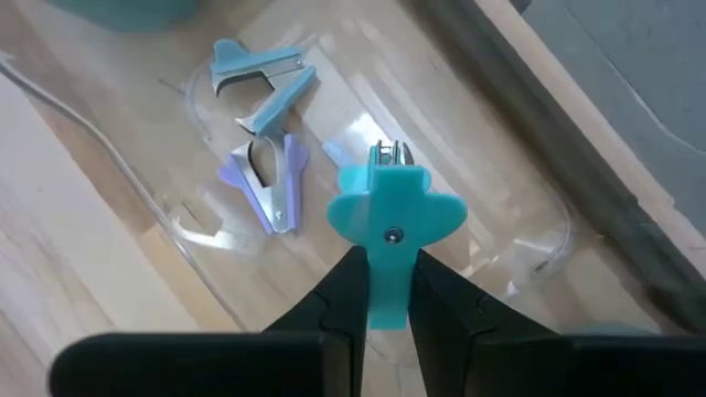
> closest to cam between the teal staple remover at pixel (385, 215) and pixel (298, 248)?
The teal staple remover at pixel (385, 215).
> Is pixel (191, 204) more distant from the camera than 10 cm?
Yes.
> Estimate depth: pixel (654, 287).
About 19.9 cm.
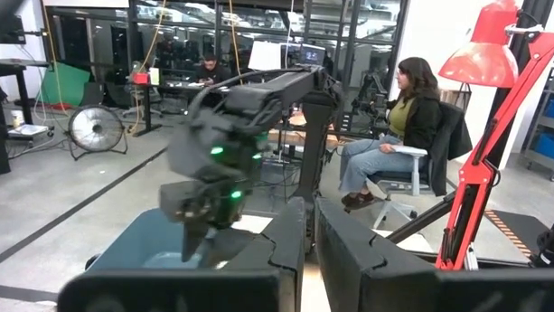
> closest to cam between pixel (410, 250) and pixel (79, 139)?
Pixel (410, 250).
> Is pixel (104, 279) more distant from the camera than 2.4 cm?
Yes.
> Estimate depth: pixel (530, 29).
About 44.1 cm.
